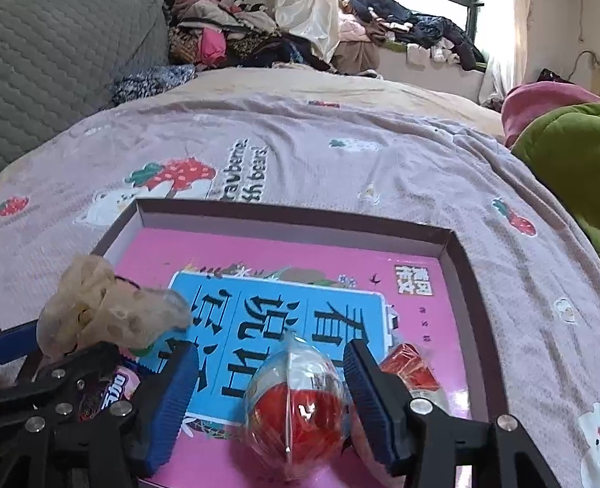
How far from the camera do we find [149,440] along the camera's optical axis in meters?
0.060

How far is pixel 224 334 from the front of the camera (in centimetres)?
19.8

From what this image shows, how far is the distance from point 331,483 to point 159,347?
138mm

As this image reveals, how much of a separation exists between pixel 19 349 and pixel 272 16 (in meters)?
2.294

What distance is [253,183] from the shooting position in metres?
0.352

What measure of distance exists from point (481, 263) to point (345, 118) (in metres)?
0.403

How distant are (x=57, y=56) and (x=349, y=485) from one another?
111.0 centimetres

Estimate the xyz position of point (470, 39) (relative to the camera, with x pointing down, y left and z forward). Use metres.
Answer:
(-1.881, -1.585, 2.049)

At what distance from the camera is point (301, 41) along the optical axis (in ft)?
5.566

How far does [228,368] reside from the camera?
0.179 meters

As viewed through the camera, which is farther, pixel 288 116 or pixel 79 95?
pixel 79 95

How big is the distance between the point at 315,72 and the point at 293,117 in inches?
32.02

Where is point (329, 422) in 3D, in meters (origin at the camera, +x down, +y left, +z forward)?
(0.075, -0.014, 0.115)

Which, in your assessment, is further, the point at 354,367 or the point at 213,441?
the point at 213,441

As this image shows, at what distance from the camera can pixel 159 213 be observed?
10.76 inches

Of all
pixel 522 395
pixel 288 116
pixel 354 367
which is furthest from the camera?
pixel 288 116

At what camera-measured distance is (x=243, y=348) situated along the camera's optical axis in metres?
0.191

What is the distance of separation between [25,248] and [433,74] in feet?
9.100

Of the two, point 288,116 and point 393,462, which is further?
point 288,116

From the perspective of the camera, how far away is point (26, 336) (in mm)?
122

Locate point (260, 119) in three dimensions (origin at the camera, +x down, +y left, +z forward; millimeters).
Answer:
(-228, 68, 534)

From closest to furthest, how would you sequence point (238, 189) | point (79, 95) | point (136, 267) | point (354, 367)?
1. point (354, 367)
2. point (136, 267)
3. point (238, 189)
4. point (79, 95)

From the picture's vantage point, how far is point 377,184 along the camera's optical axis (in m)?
0.368
